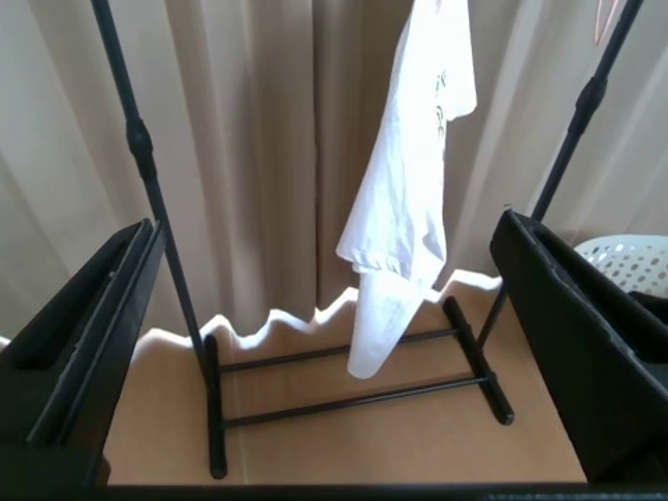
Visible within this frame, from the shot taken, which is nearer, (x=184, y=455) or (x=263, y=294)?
(x=184, y=455)

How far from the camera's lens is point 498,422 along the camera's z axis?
122.6 cm

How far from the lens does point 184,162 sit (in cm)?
96.3

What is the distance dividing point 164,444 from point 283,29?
1029 mm

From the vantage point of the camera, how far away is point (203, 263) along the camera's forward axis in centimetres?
119.5

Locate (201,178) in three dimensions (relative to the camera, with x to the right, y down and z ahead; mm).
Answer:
(-300, -162, 1006)

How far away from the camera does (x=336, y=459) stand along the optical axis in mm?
1145

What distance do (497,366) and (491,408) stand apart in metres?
0.137

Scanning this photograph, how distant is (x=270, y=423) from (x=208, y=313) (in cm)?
37.2

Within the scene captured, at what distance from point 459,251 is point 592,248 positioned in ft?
1.092

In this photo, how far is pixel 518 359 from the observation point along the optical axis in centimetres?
136.0

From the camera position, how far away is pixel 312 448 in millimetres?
1163

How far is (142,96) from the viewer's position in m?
0.840

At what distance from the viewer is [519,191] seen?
4.171 ft

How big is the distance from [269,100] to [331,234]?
40.3 cm

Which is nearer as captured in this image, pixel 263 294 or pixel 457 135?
pixel 457 135

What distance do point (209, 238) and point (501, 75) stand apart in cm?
76.9

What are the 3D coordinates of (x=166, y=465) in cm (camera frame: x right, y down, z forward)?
(-42.5, 54.6, 111.5)

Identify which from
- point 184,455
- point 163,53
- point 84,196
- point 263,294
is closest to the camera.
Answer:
point 163,53

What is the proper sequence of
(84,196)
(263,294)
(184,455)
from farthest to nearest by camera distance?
1. (263,294)
2. (184,455)
3. (84,196)

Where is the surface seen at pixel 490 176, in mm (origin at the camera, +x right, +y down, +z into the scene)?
(405, -194, 1227)

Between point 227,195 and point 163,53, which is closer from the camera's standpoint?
point 163,53

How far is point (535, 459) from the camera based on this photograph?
45.58 inches
